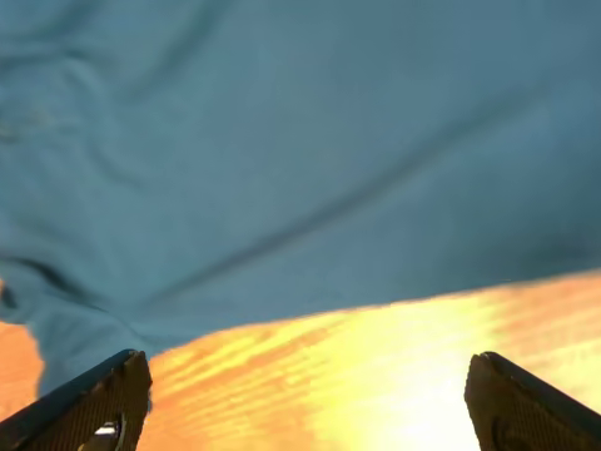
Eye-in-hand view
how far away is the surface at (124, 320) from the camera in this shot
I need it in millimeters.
About 418 millimeters.
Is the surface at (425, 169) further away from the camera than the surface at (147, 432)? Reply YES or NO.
NO
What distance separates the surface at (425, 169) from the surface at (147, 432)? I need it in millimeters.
Close to 392 millimeters.
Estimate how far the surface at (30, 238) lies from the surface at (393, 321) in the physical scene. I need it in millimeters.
~410 millimeters
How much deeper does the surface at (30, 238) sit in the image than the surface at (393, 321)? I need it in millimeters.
Something like 160 millimeters.
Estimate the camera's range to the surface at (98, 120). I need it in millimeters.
The camera is 384 millimeters from the surface at (98, 120).
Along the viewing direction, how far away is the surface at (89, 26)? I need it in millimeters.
It's roughly 372 millimeters from the lens.
